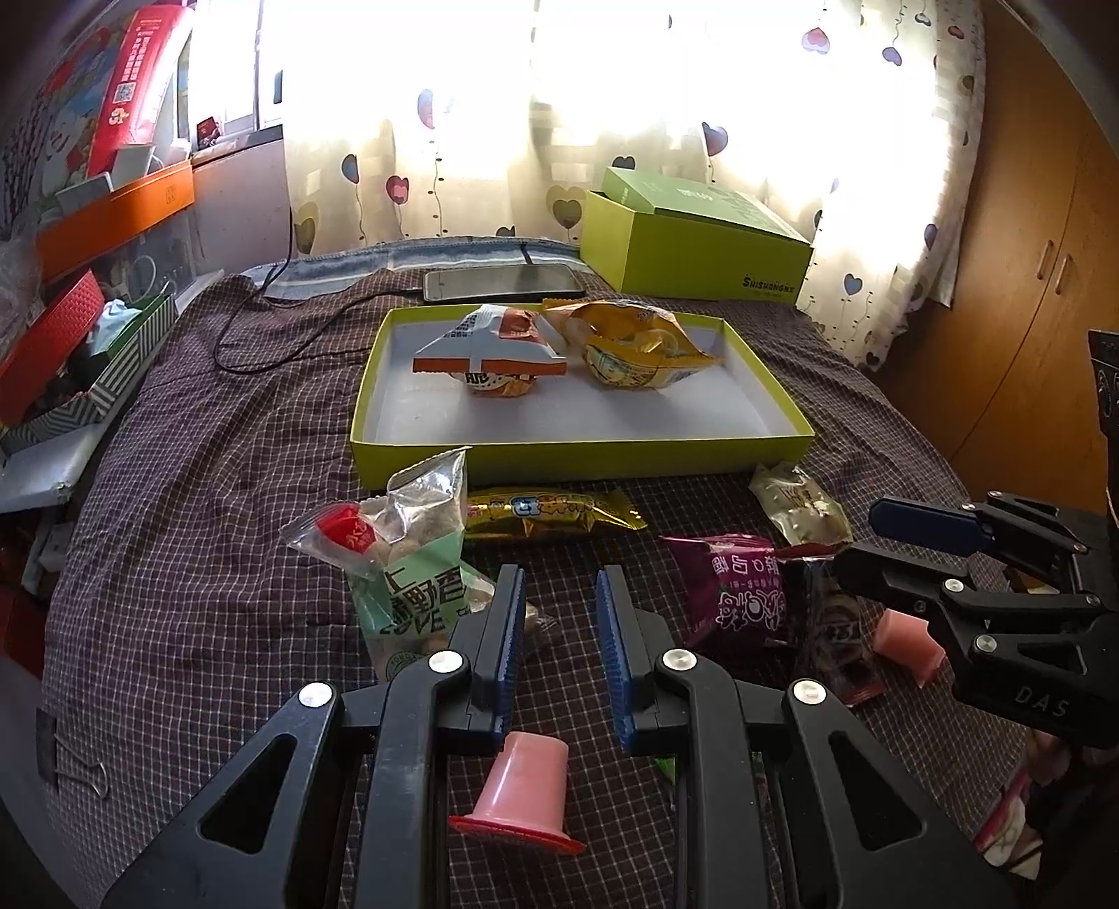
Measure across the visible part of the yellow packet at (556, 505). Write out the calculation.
Real span ≈ 2.1 cm
Edges: (556, 489), (556, 534)
Apparent span = 534 - 489 = 45 px
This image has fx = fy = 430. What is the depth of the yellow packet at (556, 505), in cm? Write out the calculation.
Depth = focal length · real span / apparent span = 430 · 2.1 / 45 = 20.1 cm
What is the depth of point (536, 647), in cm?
17.3
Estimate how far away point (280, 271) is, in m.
0.400
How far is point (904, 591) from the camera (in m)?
0.100
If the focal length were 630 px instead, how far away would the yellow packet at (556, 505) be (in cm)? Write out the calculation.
Depth = focal length · real span / apparent span = 630 · 2.1 / 45 = 29.4 cm
